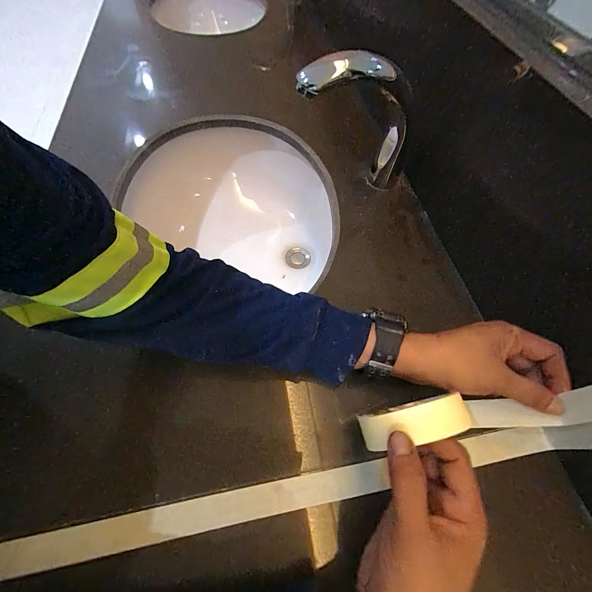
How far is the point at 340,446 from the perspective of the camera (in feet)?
0.90

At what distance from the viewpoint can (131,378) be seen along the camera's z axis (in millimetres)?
297

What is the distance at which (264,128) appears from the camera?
0.54 meters

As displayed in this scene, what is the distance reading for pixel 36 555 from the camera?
0.23m

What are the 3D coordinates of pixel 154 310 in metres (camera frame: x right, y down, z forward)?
(-0.121, 0.012, 0.238)

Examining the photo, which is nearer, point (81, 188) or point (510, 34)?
point (81, 188)

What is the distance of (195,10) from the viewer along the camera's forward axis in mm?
941

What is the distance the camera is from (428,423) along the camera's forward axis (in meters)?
0.20

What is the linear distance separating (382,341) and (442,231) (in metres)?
0.33

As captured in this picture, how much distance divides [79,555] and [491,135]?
61.8cm

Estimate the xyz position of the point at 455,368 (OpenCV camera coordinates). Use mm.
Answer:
(139, 63, 243)

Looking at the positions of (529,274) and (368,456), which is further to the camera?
(529,274)

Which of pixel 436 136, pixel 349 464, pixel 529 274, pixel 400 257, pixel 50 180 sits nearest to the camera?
pixel 50 180

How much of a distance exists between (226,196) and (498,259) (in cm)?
52.1

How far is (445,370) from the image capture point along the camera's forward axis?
24.6 centimetres

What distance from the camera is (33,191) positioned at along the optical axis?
0.610 feet

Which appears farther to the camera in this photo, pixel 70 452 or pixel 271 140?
pixel 271 140

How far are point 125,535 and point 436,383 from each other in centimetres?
29.8

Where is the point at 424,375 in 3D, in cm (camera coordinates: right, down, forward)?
(11.7, 7.2, 25.4)

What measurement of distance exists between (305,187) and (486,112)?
0.34 meters

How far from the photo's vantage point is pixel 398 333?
26.0 cm

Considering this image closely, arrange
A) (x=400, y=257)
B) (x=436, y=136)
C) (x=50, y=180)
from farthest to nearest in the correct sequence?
1. (x=400, y=257)
2. (x=436, y=136)
3. (x=50, y=180)

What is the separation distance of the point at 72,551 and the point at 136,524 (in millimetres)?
49
